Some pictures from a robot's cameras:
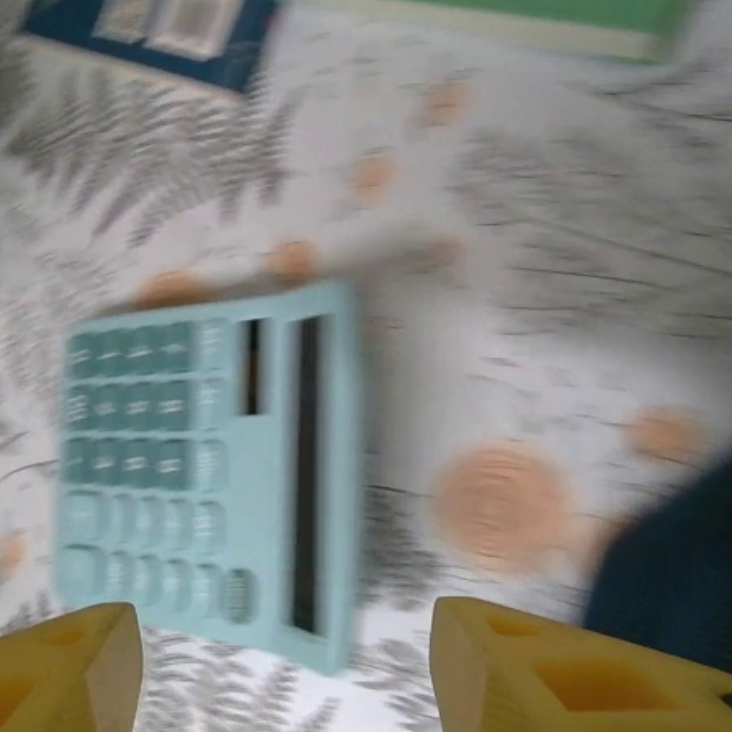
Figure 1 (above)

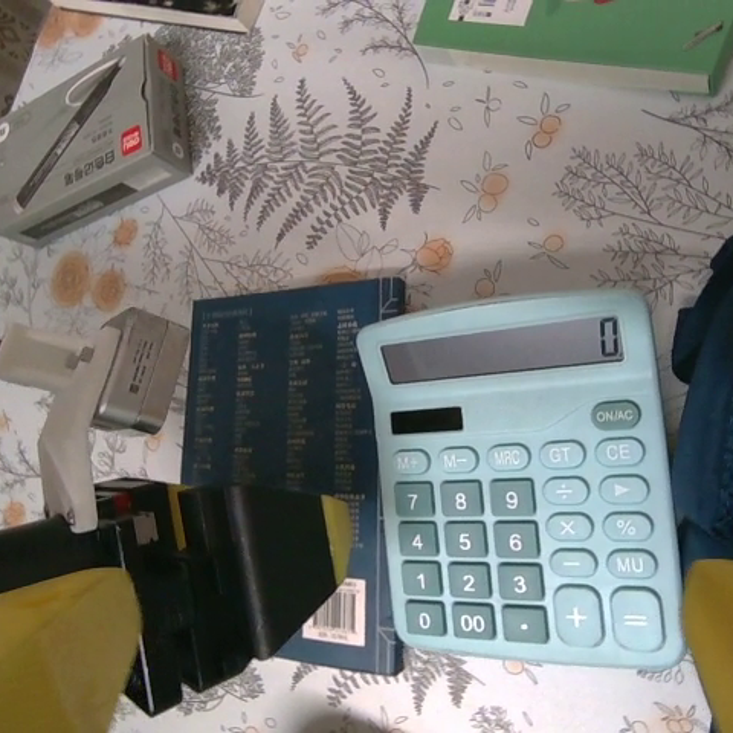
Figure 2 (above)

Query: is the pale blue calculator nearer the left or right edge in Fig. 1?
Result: left
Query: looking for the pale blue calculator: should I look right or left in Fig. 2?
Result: right
